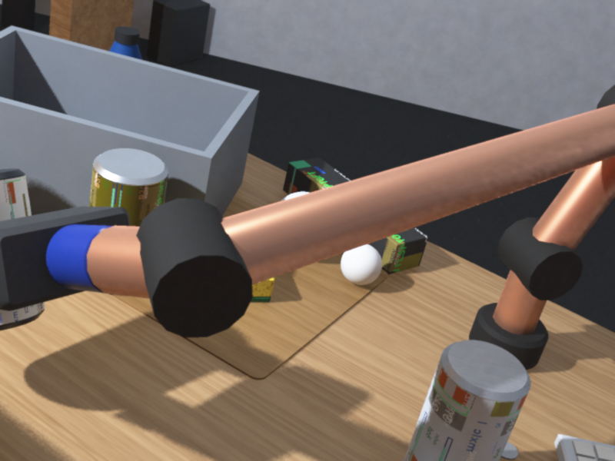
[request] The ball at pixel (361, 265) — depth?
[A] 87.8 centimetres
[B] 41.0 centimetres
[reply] A
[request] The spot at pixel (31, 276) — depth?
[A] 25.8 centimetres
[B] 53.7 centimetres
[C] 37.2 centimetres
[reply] B
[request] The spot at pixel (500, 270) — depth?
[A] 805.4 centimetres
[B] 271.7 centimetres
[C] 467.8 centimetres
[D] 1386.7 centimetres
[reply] B
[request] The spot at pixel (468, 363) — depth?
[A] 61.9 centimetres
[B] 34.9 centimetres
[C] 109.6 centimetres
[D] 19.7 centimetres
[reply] A
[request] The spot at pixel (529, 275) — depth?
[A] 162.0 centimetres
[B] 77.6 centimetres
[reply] B
